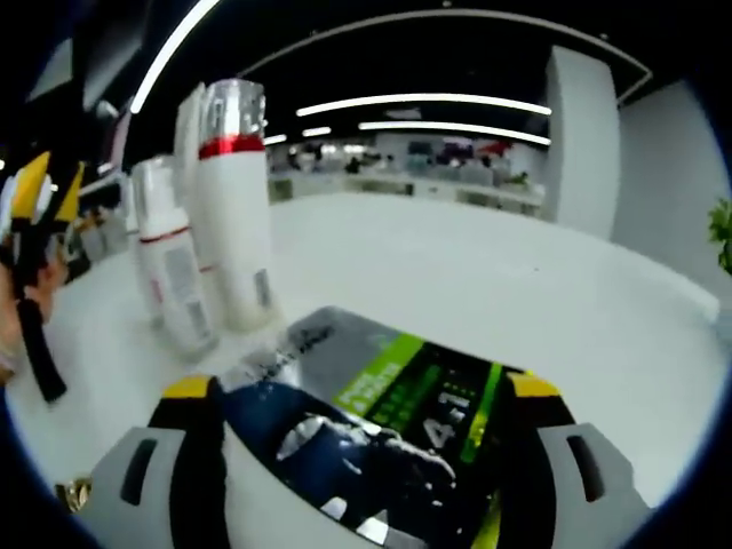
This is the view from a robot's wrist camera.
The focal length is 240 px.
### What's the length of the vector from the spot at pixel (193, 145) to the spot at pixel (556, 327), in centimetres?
It's about 32.2 cm.

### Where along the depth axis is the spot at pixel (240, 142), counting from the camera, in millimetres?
Roughly 113 mm from the viewpoint.

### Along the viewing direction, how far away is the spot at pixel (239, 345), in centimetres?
It's 14.1 cm away.

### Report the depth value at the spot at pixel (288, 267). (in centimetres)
26.0 cm or so.

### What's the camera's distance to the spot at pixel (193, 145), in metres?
The depth is 0.130 m.

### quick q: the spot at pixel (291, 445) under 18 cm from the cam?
yes

